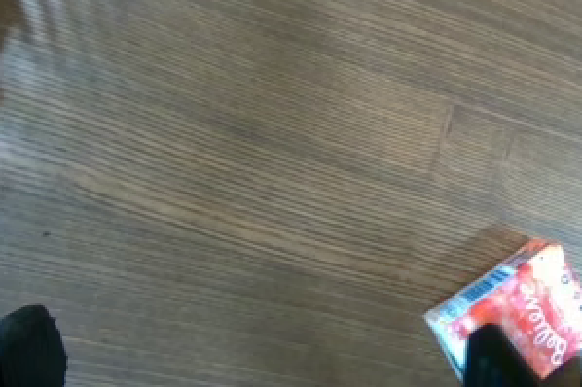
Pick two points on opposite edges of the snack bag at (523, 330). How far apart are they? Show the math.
Real size ≈ 5.9 cm
Edge pixels: (485, 276), (551, 370)
Size in the image = √((551 - 485)² + (370 - 276)²) = 115 px
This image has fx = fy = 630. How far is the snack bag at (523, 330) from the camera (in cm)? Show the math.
Distance from the camera = focal length · real size / size in the image = 630 · 5.9 / 115 = 32.3 cm
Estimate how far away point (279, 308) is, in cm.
29.7
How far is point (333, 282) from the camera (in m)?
0.305
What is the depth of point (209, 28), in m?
0.299
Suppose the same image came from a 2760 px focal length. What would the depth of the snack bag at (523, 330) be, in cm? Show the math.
Distance from the camera = focal length · real size / size in the image = 2760 · 5.9 / 115 = 141.6 cm
